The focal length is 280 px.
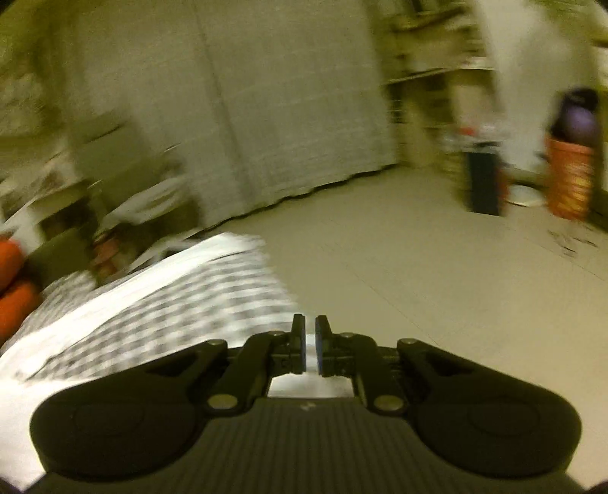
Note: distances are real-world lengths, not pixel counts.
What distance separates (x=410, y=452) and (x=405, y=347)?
0.046 m

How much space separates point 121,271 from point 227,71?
1533 mm

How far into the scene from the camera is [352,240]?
4.062ft

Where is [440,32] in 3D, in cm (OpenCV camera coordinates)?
(95.0, -153.9, 134.4)

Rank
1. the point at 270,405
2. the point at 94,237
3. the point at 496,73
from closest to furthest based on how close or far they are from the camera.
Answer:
the point at 270,405 → the point at 496,73 → the point at 94,237

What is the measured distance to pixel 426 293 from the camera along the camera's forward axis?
0.790 metres

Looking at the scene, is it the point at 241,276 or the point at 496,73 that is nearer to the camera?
the point at 241,276

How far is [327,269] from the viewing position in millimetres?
1089

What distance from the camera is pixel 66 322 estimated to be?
0.355 metres

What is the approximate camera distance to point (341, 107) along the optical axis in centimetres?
180.2

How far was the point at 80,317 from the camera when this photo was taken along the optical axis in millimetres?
356

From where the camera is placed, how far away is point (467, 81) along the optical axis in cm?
118.3

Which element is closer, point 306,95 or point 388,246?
point 388,246

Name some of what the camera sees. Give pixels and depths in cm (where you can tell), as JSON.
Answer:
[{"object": "bare floor", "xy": [418, 266], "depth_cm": 92.0}, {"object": "orange bin", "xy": [570, 179]}]

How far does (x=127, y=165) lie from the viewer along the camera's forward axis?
4.850ft

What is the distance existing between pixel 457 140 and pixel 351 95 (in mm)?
823

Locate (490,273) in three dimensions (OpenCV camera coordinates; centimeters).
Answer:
(59.4, 6.5, 76.1)

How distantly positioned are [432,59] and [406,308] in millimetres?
1905
